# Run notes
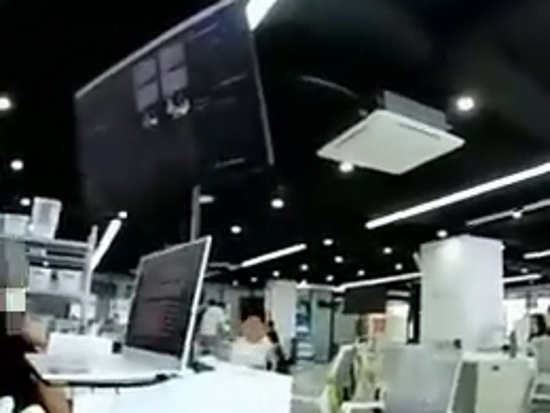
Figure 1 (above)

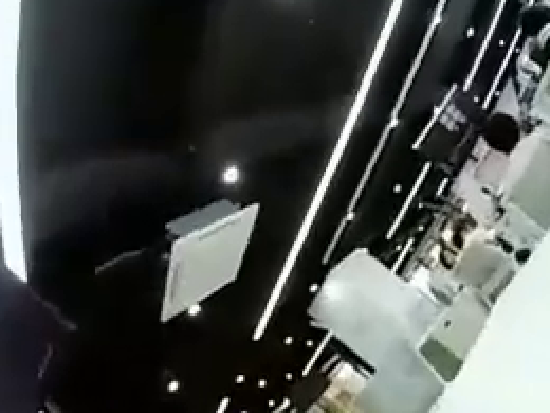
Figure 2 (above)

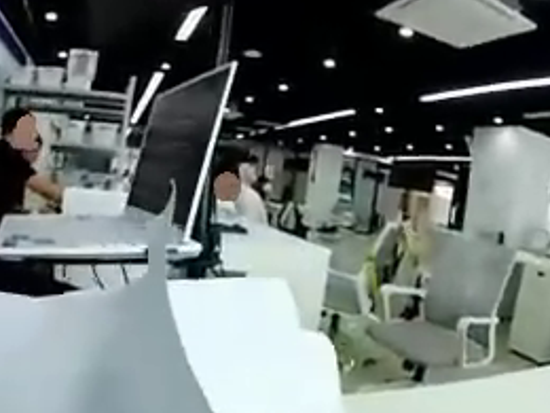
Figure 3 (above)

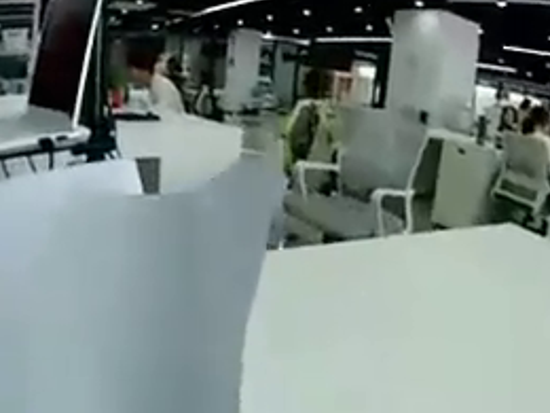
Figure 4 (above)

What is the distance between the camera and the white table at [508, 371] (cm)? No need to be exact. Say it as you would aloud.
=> thirty-eight centimetres
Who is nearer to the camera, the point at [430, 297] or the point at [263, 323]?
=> the point at [263, 323]
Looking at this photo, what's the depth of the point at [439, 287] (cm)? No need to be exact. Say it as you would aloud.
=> fifty-six centimetres
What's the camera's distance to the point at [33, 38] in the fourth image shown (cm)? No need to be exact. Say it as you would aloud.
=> three hundred eighty-five centimetres
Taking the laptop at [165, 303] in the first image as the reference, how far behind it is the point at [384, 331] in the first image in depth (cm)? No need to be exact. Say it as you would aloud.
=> four hundred sixty-three centimetres
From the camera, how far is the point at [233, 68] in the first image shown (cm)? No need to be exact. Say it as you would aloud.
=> eighty-one centimetres
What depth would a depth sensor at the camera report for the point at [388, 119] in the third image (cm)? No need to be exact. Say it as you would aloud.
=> five hundred ten centimetres
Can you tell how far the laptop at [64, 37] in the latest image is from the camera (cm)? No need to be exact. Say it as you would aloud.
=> sixty-three centimetres
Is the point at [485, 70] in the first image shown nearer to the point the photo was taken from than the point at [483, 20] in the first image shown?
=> no
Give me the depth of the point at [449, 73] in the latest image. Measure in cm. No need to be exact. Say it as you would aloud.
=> five hundred thirty-eight centimetres
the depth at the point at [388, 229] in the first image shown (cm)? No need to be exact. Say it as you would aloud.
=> five hundred eighty-three centimetres
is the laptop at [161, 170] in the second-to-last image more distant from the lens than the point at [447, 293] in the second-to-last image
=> no
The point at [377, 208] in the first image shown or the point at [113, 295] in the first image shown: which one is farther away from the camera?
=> the point at [377, 208] in the first image shown
